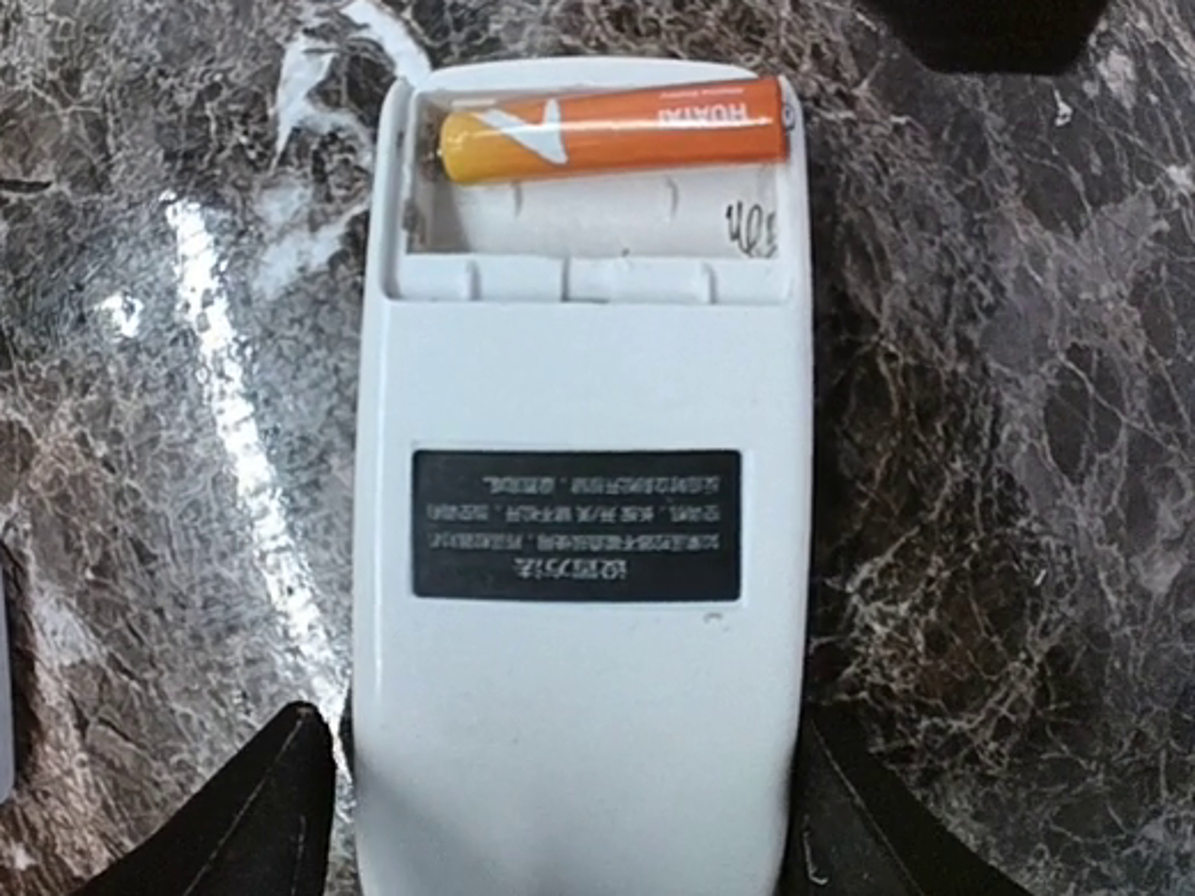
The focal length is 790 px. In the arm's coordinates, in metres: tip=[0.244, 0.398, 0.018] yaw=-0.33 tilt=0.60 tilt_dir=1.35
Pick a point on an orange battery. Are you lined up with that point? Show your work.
Orange battery: pixel (704, 122)
Going straight down, the gripper lands at: (556, 748)
Error right in the image ≈ 0.019 m
Error up in the image ≈ 0.077 m
Image right, in the arm's axes = (cos(yaw), sin(yaw)) = (cos(-0.33), sin(-0.33)) = (0.946, -0.324)
Image up, in the arm's axes = (-sin(yaw), cos(yaw)) = (0.324, 0.946)
Move = error right · image right + error up · image up = 0.019 · (0.946, -0.324) + 0.077 · (0.324, 0.946) = (0.043, 0.067) m
Goal = tip + move = (0.244, 0.398) + (0.043, 0.067) = (0.287, 0.465) m
Distance to move = √(0.043² + 0.067²) = 0.080 m
Lined up (within 0.02 m)? 0.080 ≥ 0.02, so no
